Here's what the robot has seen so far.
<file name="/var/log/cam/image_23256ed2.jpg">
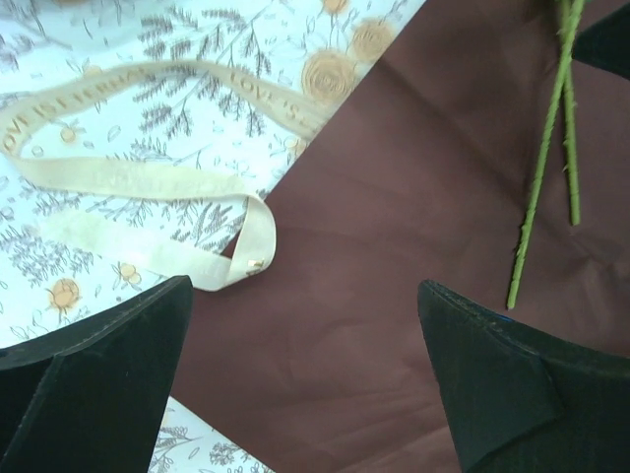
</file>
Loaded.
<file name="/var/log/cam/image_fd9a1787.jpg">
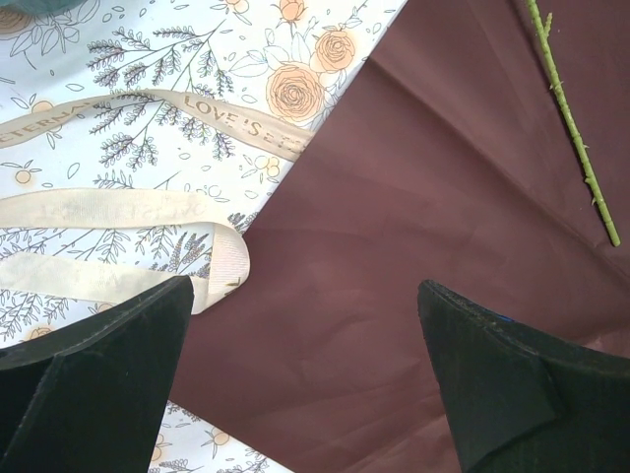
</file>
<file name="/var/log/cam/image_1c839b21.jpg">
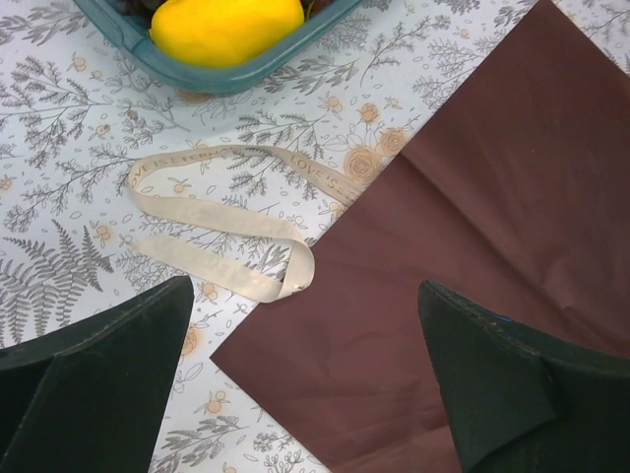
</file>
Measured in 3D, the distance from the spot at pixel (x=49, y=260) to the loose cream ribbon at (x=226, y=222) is 16.0 cm.
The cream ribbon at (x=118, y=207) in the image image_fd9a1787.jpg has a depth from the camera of 24.6 cm.
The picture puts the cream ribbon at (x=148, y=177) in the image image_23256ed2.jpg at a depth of 26.0 cm.
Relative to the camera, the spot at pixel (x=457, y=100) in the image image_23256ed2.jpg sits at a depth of 27.7 cm.
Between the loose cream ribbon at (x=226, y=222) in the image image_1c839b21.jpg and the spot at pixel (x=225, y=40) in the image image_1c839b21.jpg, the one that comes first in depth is the spot at pixel (x=225, y=40) in the image image_1c839b21.jpg.
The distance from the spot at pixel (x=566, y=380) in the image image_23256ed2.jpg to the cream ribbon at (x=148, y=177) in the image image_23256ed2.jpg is 25.5 cm.
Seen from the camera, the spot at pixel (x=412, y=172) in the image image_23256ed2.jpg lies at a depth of 27.7 cm.
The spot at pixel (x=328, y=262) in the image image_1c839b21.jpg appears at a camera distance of 37.2 cm.
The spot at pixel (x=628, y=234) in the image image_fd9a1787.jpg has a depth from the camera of 31.4 cm.
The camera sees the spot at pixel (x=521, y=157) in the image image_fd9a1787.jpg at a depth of 29.1 cm.
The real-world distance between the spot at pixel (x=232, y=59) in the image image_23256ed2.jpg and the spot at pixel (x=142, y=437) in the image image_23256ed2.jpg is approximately 23.4 cm.
